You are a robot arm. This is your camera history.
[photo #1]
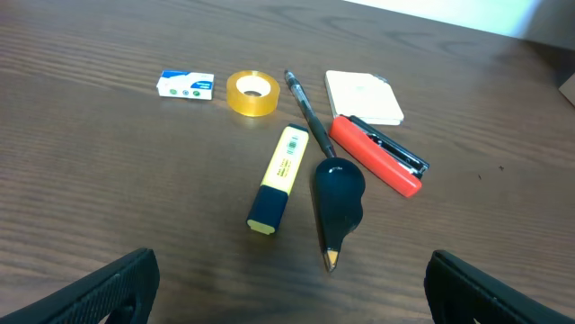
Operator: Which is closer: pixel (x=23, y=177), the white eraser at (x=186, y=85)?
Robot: pixel (x=23, y=177)
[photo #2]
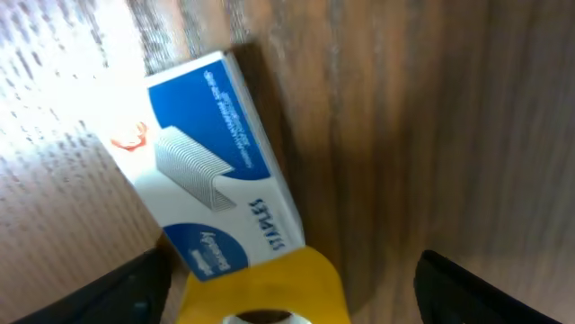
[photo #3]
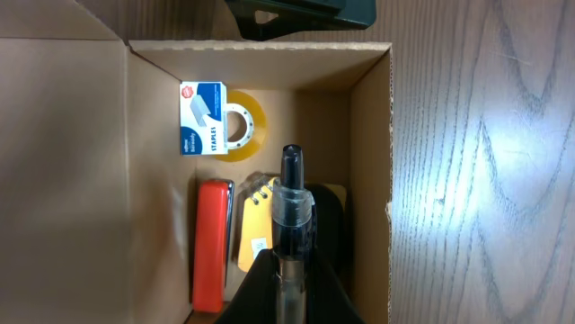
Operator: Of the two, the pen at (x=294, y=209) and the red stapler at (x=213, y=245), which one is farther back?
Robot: red stapler
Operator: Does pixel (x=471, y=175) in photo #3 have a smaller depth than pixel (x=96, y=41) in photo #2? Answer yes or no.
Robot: No
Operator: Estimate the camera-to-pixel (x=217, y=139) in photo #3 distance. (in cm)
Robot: 21.1
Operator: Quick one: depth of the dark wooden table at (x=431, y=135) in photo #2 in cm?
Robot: 8.0
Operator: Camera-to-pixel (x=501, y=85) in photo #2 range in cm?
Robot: 7.5
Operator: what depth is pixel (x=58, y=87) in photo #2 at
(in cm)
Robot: 7.0
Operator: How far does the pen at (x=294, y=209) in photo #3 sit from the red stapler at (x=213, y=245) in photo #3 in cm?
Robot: 15.3
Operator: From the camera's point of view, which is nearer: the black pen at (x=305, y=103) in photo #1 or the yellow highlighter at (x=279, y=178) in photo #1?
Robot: yellow highlighter
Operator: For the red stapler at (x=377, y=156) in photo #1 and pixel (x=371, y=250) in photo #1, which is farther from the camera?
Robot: red stapler at (x=377, y=156) in photo #1
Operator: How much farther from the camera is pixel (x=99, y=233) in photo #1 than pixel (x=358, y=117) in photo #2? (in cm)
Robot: 12.7
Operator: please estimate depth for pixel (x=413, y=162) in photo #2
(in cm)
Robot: 8.3
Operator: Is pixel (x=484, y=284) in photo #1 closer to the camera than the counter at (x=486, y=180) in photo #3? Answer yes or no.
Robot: Yes
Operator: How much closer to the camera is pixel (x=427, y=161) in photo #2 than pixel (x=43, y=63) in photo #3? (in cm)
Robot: 5.9
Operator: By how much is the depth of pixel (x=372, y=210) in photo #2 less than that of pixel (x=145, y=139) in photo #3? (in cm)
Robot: 7.4
